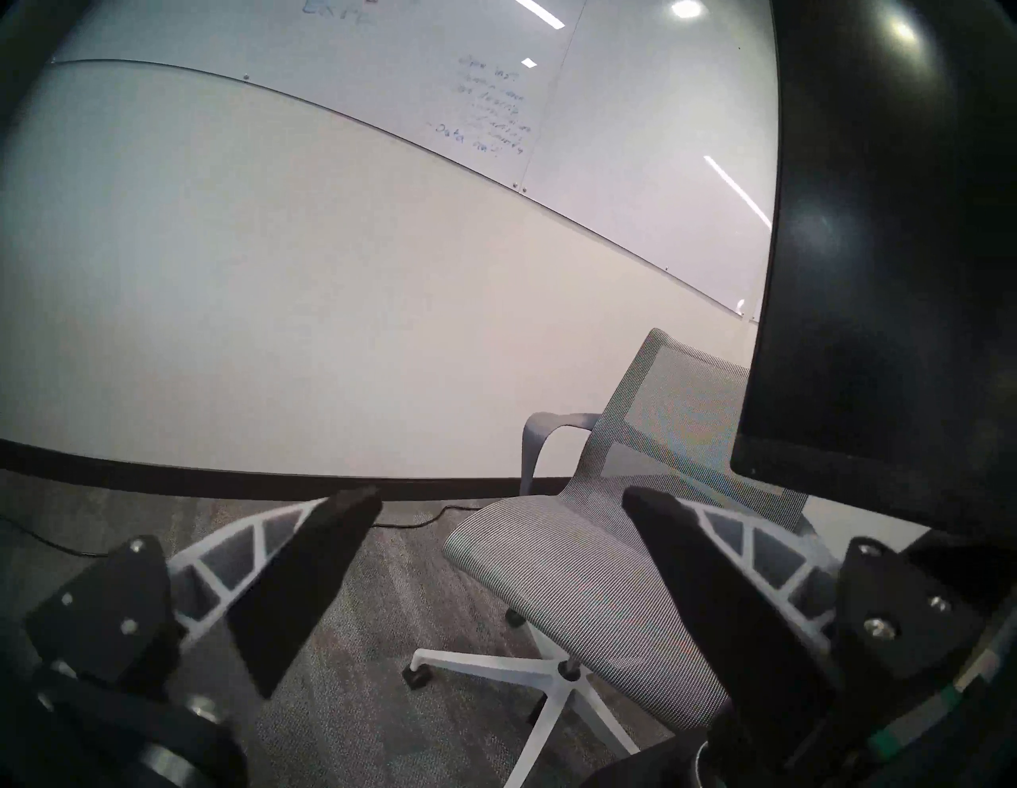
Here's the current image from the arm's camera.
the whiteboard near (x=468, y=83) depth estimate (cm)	107.3
